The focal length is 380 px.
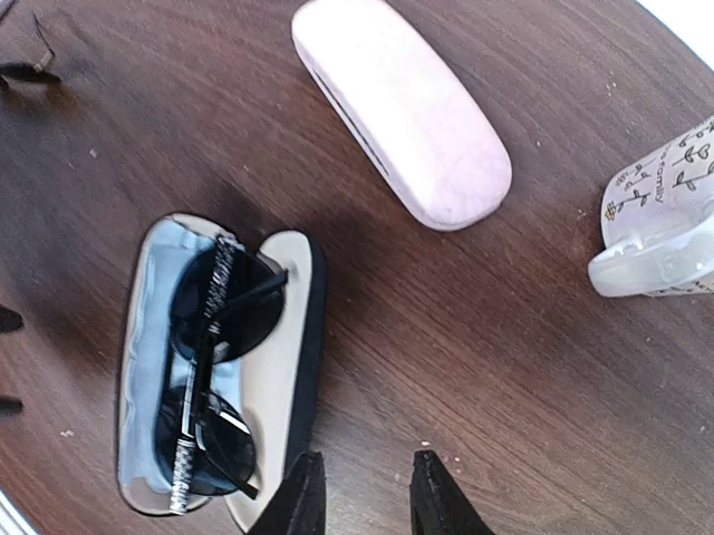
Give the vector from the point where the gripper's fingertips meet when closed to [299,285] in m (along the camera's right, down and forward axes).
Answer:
(-0.032, -0.044, 0.087)

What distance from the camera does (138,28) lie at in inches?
8.74

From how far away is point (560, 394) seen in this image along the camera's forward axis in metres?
0.194

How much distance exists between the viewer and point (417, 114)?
0.569 ft

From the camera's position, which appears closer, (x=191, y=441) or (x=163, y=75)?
(x=191, y=441)

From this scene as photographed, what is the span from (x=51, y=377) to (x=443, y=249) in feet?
0.886

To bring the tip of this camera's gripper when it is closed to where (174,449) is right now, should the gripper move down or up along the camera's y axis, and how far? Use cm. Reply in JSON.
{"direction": "down", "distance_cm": 3.9}

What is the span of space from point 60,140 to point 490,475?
0.370m

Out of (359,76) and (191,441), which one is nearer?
(191,441)

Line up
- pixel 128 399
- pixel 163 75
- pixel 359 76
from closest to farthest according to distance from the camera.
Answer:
pixel 128 399 < pixel 359 76 < pixel 163 75

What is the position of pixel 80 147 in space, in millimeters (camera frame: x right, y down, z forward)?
(-201, -84, 209)

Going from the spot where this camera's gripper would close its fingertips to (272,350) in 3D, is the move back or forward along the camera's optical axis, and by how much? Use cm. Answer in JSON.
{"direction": "forward", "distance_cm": 9.2}

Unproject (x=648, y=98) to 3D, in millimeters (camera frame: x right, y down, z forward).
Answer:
(229, -133, 222)

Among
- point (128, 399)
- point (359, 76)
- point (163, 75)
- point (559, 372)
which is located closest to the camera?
point (128, 399)

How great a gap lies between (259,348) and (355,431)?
0.224 feet

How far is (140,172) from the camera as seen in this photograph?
0.207 metres

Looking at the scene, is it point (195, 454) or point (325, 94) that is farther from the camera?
point (325, 94)

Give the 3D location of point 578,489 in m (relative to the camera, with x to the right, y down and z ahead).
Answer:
(0.139, 0.145, 0.186)

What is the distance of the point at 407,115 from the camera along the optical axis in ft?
0.569

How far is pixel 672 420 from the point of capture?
0.629ft

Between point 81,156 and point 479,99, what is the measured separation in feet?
0.894

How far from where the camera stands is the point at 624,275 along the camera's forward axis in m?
0.145

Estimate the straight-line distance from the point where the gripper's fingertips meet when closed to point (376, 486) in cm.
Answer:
11.8

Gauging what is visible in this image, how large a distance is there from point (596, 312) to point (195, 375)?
8.88 inches

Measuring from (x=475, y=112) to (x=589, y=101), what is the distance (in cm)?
11.7

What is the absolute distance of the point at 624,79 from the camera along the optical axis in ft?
0.731

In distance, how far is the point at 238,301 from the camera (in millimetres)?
170
